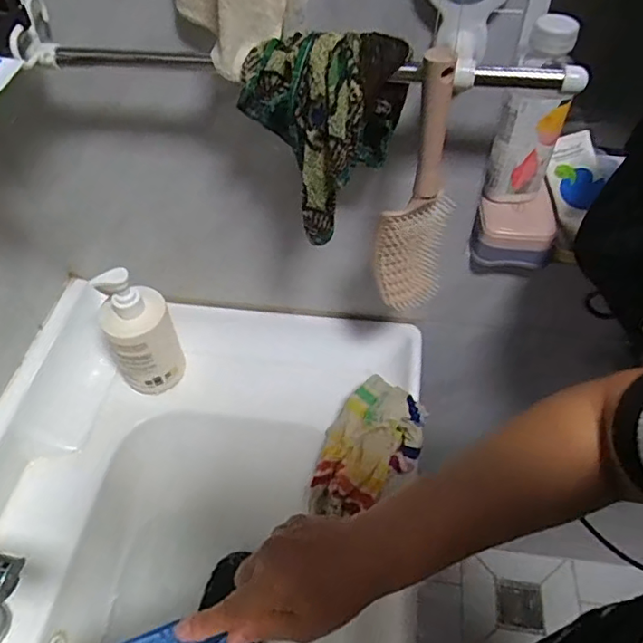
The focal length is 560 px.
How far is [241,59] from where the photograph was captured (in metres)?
0.446

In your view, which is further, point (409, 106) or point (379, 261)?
point (379, 261)

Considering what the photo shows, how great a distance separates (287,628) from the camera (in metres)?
0.383

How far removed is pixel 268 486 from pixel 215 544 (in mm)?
96

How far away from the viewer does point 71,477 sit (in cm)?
65.9

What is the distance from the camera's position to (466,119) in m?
0.513

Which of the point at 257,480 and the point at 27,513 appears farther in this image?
the point at 257,480

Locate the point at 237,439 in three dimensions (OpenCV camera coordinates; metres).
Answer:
(-0.106, 0.150, 0.715)

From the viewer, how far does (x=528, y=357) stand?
79.7 centimetres

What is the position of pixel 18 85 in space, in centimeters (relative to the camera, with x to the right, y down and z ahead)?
(-29.6, -23.0, 54.9)

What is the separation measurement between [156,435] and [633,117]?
27.24 inches

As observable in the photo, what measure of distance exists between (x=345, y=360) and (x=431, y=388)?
199 millimetres

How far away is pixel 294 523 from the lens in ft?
1.363

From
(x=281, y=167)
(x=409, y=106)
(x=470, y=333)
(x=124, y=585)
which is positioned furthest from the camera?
(x=470, y=333)

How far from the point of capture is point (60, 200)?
678mm

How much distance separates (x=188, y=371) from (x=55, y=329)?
179 millimetres

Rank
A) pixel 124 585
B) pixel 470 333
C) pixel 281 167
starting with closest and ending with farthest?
pixel 281 167 → pixel 124 585 → pixel 470 333

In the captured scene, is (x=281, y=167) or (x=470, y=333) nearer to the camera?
(x=281, y=167)

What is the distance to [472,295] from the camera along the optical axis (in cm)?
70.6

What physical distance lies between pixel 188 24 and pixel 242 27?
0.077 meters

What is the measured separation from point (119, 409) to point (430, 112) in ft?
1.704

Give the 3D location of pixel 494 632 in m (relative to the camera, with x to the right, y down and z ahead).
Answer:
(0.381, 0.687, 1.242)

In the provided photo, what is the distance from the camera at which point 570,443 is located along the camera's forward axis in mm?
386
